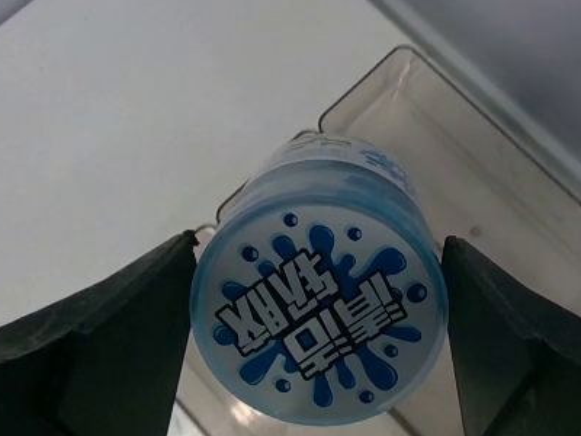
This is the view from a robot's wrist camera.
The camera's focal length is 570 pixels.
Locate a round blue-and-white patterned roll and estimate the distance from the camera (mm).
column 321, row 300, 137 millimetres
How far would I have to move to get from the point at column 270, row 48 to the point at column 551, row 401 in a straight line? Roughly is fine.
368 millimetres
Estimate how far from the lens the point at column 567, row 369 is. Roughly is fine.
67 millimetres
